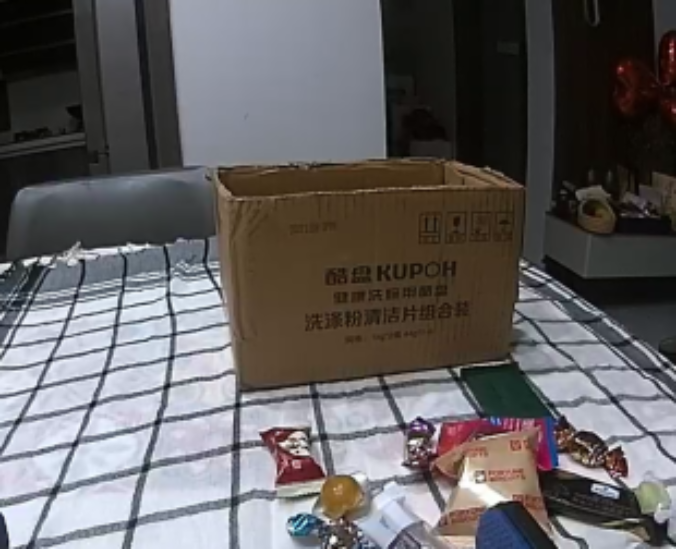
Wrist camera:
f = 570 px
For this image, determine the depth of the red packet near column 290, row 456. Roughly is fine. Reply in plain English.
Estimated at 299 millimeters.
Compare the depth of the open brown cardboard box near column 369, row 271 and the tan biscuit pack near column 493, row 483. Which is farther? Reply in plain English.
The open brown cardboard box is the farther one.
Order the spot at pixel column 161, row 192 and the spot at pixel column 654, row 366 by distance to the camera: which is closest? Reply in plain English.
The spot at pixel column 654, row 366, it seems.
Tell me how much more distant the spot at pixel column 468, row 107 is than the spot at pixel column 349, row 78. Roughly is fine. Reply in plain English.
Roughly 1806 millimeters farther from the camera.
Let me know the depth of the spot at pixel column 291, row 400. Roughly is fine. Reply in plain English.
Depth: 386 millimeters.
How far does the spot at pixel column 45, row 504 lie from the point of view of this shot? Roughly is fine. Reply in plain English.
Roughly 268 millimeters from the viewpoint.
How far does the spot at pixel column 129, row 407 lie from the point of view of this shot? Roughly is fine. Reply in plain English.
Somewhere near 373 millimeters.
